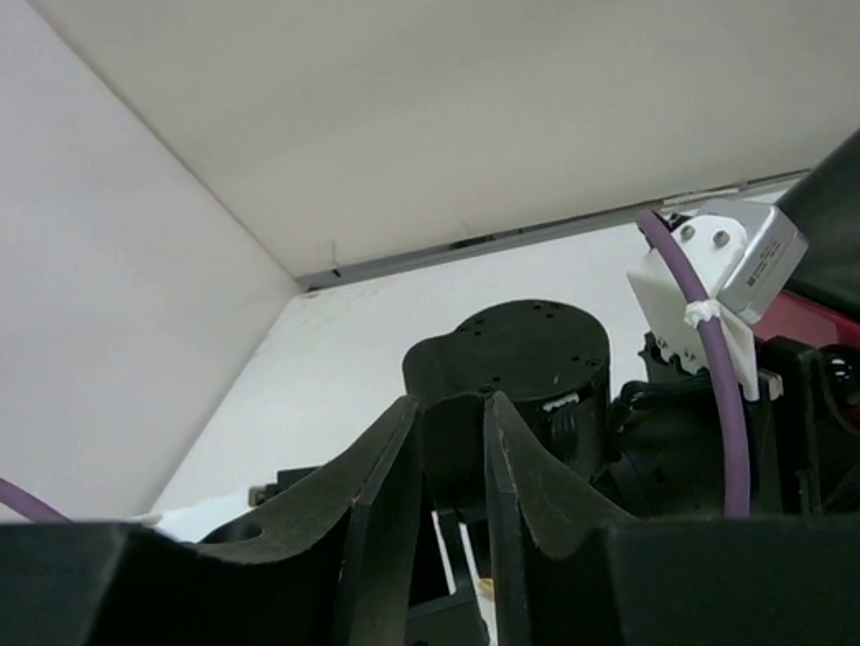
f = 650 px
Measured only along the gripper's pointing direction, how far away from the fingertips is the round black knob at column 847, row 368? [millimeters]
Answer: 86 millimeters
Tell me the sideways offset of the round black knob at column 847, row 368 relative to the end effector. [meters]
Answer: Right: 0.170 meters
